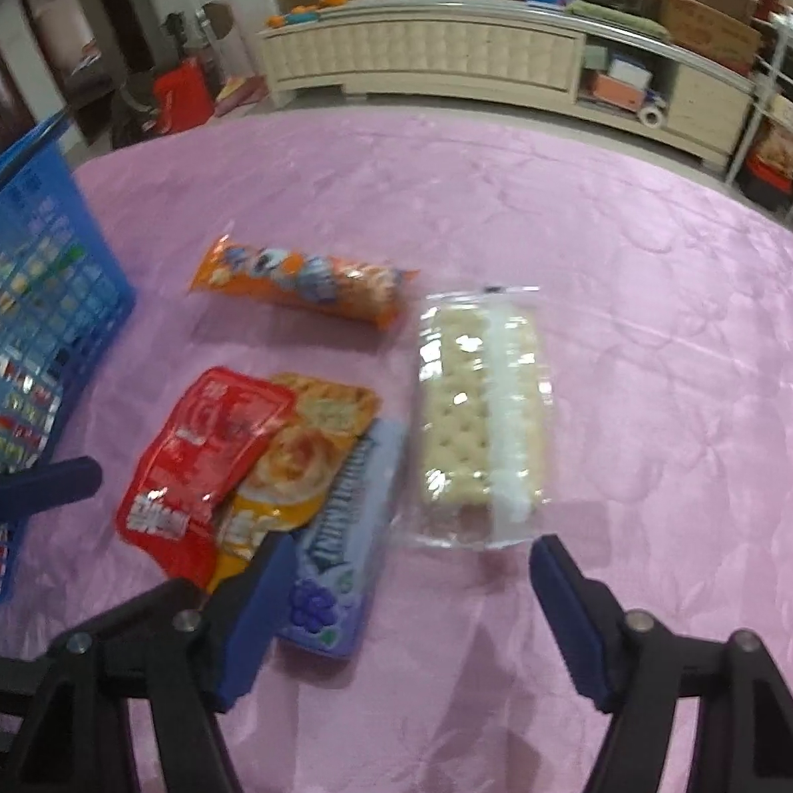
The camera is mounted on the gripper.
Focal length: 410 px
Q1. Is the breadth of the purple pack at <346, 534> smaller than 3.6 centimetres?
A1. Yes.

Q2. Tell me how far it is between the cracker pack at <483, 414> and the purple pack at <346, 534>. Spell it out.
A2. Six centimetres.

